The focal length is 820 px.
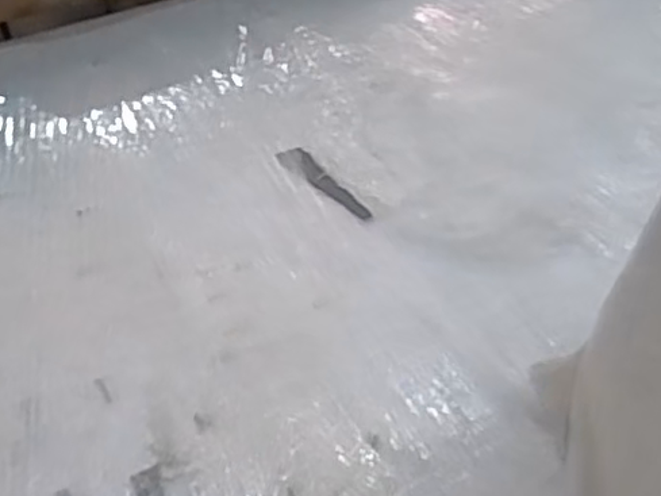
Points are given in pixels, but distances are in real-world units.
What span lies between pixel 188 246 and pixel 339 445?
0.289 meters

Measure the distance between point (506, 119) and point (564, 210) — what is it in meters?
0.183

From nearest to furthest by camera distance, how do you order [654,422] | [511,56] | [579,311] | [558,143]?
[654,422] < [579,311] < [558,143] < [511,56]

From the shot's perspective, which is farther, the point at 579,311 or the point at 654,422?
the point at 579,311

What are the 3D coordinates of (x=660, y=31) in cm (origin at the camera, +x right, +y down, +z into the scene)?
(44.3, -29.8, 117.6)

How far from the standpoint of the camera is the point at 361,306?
0.810 m

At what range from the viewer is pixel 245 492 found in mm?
658

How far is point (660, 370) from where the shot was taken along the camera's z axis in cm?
58.0

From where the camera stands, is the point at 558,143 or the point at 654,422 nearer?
the point at 654,422

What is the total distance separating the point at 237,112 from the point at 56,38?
343mm

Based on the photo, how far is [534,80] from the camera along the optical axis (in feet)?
3.629

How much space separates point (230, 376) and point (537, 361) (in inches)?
10.72

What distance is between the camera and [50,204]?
3.021 feet

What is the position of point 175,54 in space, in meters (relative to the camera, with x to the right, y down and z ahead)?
(-0.234, -0.289, 1.194)

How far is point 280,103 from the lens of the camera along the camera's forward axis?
3.492 feet

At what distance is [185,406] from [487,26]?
29.54 inches

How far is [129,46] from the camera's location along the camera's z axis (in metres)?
1.196

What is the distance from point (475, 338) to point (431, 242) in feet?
0.408

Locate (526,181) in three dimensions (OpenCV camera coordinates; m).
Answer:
(0.207, -0.073, 0.920)

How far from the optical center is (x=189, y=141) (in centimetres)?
101.8

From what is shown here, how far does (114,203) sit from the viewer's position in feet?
3.051

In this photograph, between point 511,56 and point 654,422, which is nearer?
point 654,422

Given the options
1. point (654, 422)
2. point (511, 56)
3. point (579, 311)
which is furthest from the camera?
point (511, 56)
